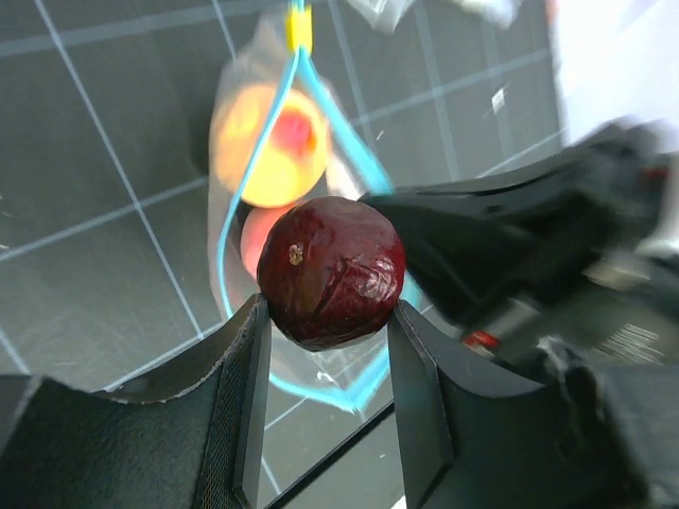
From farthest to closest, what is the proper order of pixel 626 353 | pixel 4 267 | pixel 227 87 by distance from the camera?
pixel 227 87 → pixel 4 267 → pixel 626 353

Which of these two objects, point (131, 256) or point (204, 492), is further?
point (131, 256)

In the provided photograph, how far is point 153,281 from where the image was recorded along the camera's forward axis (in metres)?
0.299

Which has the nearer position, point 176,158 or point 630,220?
point 630,220

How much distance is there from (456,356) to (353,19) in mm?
365

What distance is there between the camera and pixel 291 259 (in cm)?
13.0

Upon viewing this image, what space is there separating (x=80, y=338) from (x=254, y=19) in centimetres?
26.5

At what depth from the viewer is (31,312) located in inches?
10.21

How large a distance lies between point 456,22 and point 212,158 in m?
0.312

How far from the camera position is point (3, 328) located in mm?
252

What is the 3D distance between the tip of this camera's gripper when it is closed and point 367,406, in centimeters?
32.2

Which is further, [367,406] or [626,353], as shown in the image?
[367,406]

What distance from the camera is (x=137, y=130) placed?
282 mm

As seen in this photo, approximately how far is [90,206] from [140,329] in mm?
92

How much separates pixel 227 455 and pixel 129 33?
29.0cm

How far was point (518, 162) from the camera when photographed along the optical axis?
0.537 m

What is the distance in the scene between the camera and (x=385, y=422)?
0.451 m

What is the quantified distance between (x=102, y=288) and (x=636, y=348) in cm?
30.0

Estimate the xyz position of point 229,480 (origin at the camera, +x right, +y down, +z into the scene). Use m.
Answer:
(-0.023, 0.047, 0.086)

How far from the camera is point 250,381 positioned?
10.5 centimetres

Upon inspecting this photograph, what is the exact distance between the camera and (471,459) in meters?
0.062

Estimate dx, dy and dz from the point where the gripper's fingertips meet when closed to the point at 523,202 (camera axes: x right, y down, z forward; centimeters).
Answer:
(7.1, -3.9, 0.5)

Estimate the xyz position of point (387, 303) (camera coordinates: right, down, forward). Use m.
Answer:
(0.015, 0.015, 0.132)

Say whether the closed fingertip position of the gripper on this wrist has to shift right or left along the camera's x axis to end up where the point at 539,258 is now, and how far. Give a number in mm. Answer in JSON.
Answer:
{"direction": "right", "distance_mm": 78}

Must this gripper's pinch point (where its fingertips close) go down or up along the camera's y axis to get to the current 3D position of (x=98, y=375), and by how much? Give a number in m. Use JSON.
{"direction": "down", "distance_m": 0.064}

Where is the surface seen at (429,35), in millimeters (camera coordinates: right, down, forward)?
(91, -227, 423)

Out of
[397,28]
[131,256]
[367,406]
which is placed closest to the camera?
[131,256]
